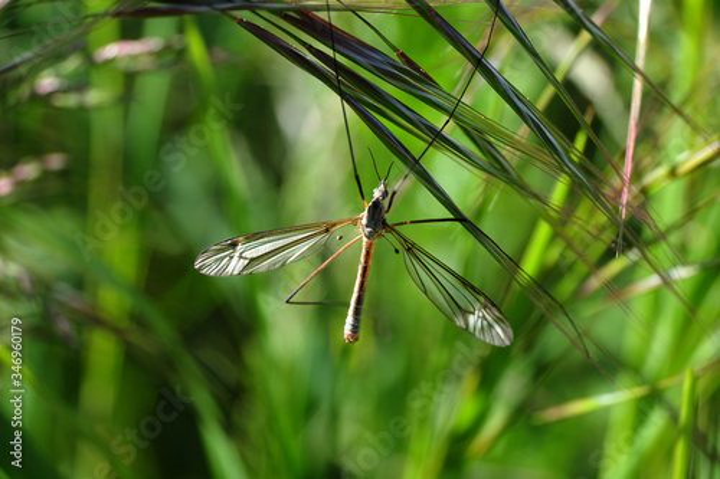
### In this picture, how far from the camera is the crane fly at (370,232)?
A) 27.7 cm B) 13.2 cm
B

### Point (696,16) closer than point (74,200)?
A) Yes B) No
A

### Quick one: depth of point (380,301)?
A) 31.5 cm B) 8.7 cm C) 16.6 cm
C

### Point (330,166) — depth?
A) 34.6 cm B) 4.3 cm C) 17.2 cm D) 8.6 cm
C

